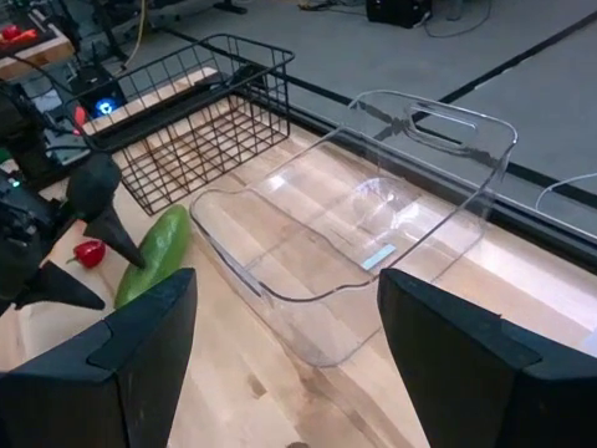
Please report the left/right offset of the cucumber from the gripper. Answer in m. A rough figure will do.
Left: 0.11 meters
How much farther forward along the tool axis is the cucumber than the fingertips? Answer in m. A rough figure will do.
0.31 meters
